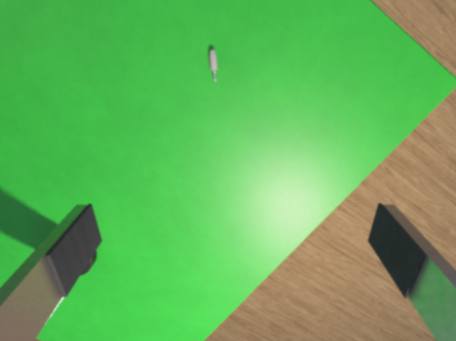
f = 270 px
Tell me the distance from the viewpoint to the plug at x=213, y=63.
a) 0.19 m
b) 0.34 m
b) 0.34 m
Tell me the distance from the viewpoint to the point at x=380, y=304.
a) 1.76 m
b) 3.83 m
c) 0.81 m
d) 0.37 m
a) 1.76 m
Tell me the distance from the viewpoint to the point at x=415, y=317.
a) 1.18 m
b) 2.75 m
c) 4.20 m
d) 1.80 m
d) 1.80 m
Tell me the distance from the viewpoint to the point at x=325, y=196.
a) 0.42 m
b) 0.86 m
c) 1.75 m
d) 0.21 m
a) 0.42 m
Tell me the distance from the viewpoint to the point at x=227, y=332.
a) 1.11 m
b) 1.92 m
b) 1.92 m
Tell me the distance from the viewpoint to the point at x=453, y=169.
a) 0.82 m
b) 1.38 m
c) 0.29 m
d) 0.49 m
b) 1.38 m
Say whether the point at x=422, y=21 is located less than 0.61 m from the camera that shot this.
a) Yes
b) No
b) No
